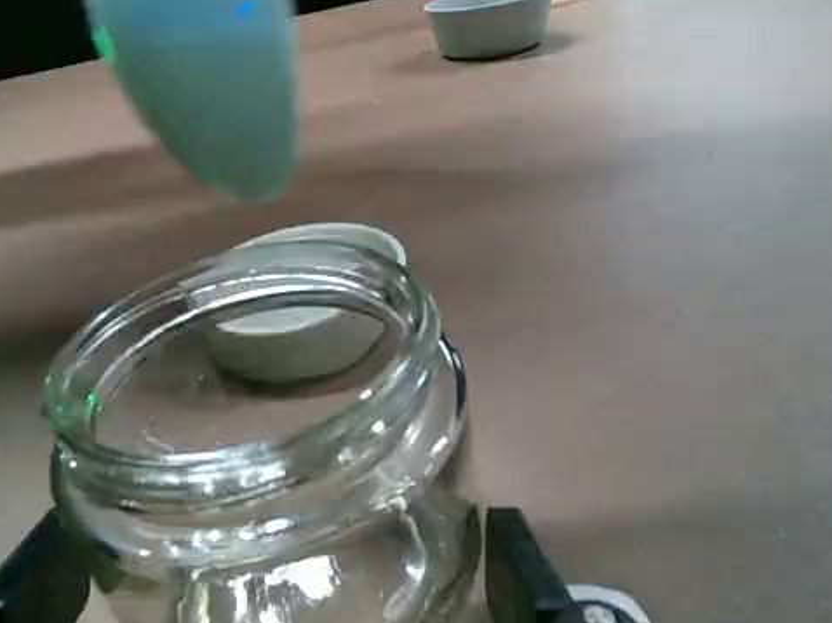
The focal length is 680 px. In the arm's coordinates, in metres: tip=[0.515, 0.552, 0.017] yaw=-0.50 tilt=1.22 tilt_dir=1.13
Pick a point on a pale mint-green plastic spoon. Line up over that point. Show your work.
Pale mint-green plastic spoon: at (192, 25)
Going straight down, the gripper lands at: (292, 515)
Error right in the image ≈ -0.010 m
Error up in the image ≈ 0.083 m
Image right, in the arm's axes = (cos(yaw), sin(yaw)) = (cos(-0.50), sin(-0.50)) = (0.878, -0.479)
Image up, in the arm's axes = (-sin(yaw), cos(yaw)) = (0.479, 0.878)
Move = error right × image right + error up × image up = -0.010 × (0.878, -0.479) + 0.083 × (0.479, 0.878) = (0.031, 0.078) m
Goal = tip + move = (0.515, 0.552) + (0.031, 0.078) = (0.546, 0.630) m
Length of the move = √(0.031² + 0.078²) = 0.084 m
Lined up to begin with (within 0.02 m)? 0.084 ≥ 0.02, so no
